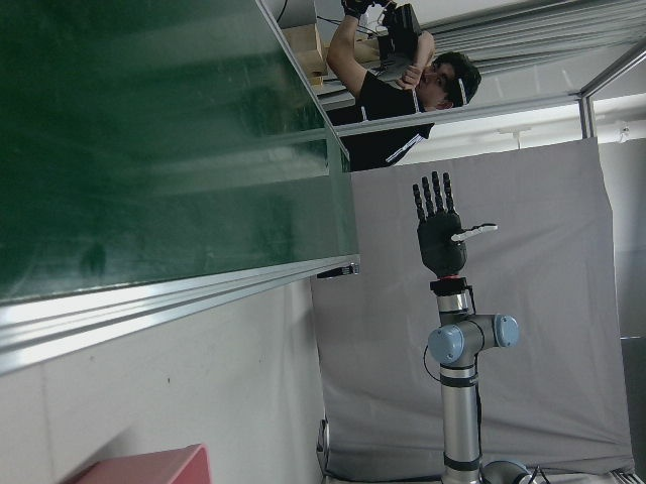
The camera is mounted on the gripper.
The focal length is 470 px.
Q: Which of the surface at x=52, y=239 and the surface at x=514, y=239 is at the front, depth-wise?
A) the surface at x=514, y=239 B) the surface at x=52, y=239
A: B
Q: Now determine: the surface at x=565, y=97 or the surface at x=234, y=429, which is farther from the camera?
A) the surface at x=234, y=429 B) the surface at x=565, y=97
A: B
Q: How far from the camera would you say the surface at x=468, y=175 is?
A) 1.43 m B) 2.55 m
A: A
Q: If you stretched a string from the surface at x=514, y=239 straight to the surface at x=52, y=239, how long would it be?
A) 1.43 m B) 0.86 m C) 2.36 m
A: A
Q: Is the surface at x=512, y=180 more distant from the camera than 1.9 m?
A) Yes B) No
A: B
